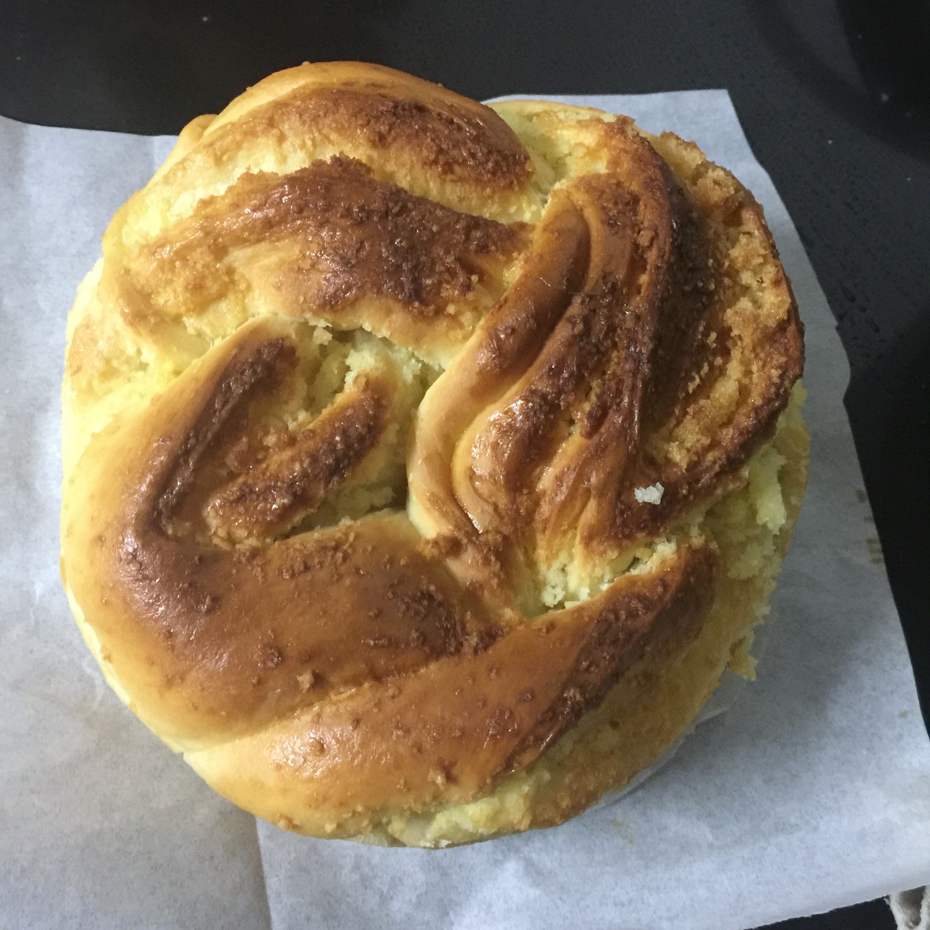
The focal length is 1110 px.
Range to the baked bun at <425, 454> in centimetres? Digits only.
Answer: 24.4
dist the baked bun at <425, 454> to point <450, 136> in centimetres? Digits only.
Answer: 7.6
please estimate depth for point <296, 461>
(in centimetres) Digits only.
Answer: 23.7
